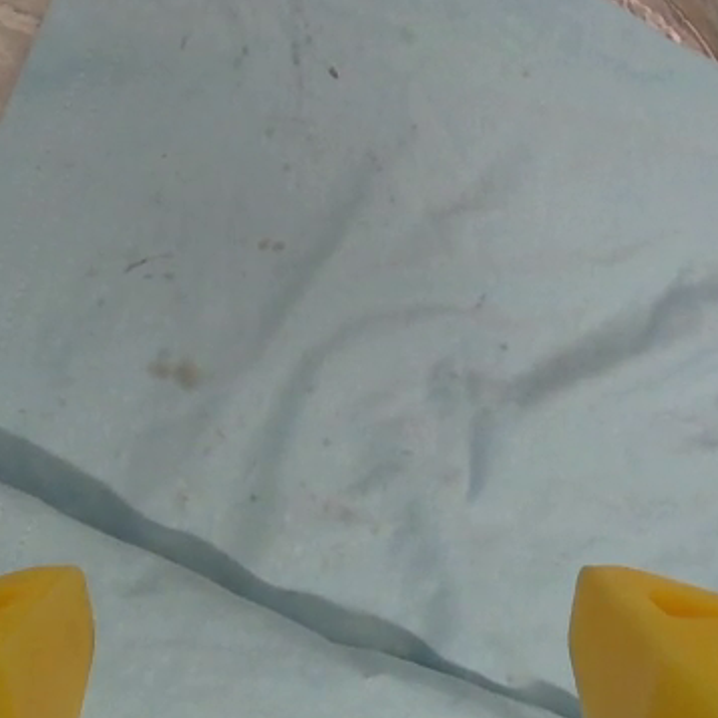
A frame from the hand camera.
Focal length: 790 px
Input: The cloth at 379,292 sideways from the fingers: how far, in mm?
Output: 14 millimeters to the right
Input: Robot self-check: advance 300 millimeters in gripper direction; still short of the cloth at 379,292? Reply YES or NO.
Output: NO
